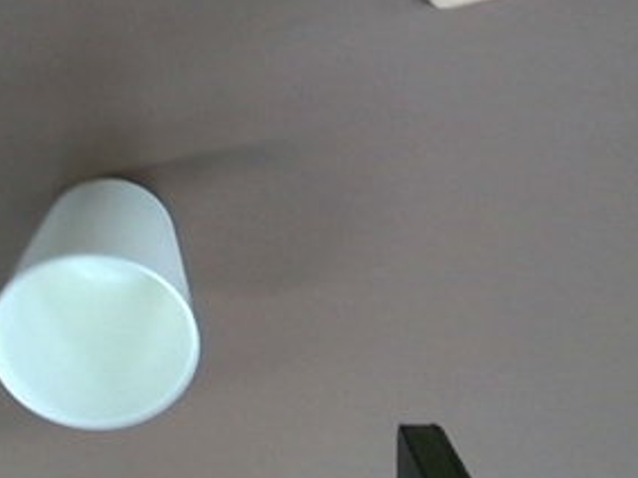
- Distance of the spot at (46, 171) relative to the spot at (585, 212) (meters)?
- Around 0.240 meters, point to point.
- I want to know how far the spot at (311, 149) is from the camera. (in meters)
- The spot at (311, 149) sits about 0.375 meters away.
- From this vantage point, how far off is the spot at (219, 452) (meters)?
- That's 0.454 meters.
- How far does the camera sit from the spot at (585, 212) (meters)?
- Approximately 0.409 meters.
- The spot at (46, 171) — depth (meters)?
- I'd say 0.364 meters.
